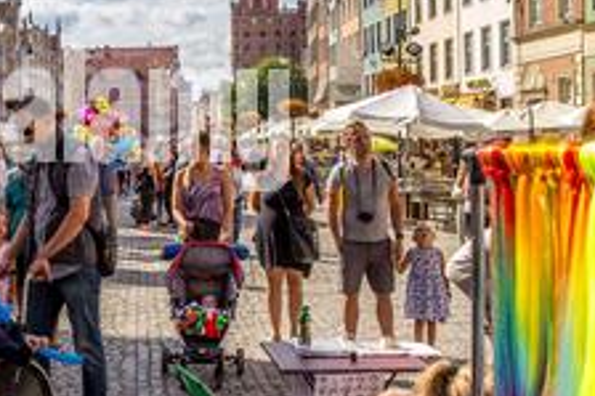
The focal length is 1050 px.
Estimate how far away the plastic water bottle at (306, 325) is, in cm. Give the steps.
Endpoints: (305, 305), (305, 345)
True span ≈ 21.1 cm
Apparent span = 345 - 305 = 40 px
Distance = focal length * true span / apparent span = 1050 * 21.1 / 40 = 553.9 cm
